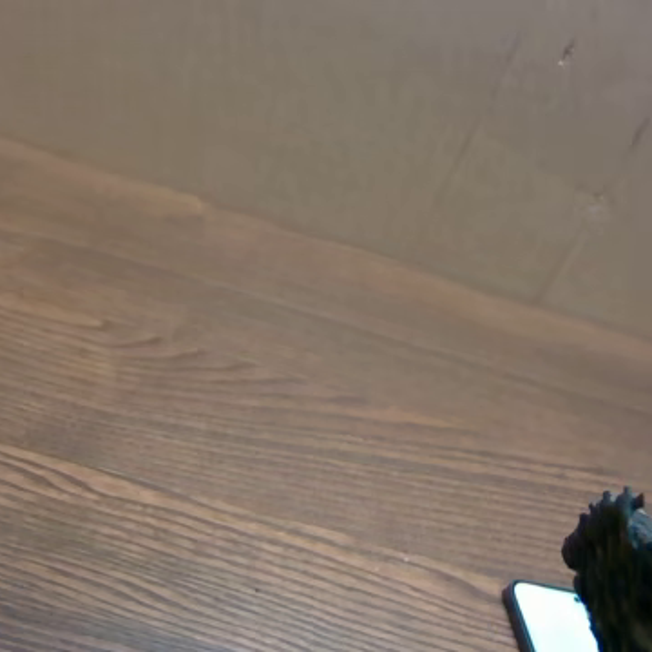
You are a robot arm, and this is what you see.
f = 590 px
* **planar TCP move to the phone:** right: 0.145 meters / down: 0.181 meters
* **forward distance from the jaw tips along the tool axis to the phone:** 0.128 meters
